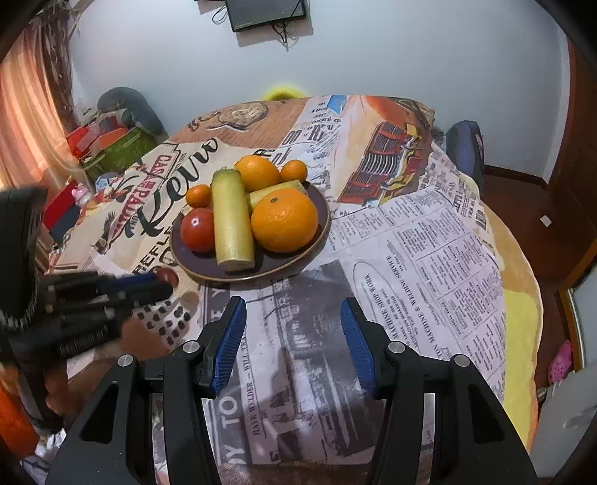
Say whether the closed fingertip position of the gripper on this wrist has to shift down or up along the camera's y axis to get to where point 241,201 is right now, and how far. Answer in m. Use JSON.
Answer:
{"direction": "up", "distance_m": 0.082}

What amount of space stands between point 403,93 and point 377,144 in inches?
40.63

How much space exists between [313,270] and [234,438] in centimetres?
16.8

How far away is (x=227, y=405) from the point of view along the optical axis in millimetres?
144

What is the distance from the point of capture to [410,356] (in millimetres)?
70

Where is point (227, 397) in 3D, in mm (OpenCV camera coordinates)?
(-51, 118, 149)

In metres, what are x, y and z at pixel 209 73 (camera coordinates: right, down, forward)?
(-0.485, -1.037, 1.023)

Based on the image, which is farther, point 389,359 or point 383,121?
point 383,121

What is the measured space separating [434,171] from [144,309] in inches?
17.18

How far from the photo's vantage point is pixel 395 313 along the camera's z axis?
175mm

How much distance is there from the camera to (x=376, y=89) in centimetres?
98.8

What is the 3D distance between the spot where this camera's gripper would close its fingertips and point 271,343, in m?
0.067

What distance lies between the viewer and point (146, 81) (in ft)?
3.387

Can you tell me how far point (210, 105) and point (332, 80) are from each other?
0.759m

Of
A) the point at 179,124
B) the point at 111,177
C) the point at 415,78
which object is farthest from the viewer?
the point at 179,124

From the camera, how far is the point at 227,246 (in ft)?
0.661

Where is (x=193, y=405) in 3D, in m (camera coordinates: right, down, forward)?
(-0.027, 0.043, 0.048)

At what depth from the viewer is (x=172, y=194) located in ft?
1.198

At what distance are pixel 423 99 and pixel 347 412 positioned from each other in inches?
56.90

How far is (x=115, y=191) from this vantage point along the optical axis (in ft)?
1.219

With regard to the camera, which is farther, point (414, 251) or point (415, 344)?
point (414, 251)

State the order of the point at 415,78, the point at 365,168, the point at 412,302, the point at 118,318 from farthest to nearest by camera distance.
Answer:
1. the point at 415,78
2. the point at 365,168
3. the point at 412,302
4. the point at 118,318

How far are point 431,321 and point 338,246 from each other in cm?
11.9

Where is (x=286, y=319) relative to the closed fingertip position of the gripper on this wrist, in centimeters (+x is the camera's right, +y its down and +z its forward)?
(-0.5, 2.5, 6.1)

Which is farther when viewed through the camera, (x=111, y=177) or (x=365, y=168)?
(x=111, y=177)

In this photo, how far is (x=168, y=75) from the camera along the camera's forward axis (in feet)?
3.329

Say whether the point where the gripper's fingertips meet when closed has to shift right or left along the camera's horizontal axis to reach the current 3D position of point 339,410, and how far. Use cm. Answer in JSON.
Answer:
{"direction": "right", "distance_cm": 3.4}
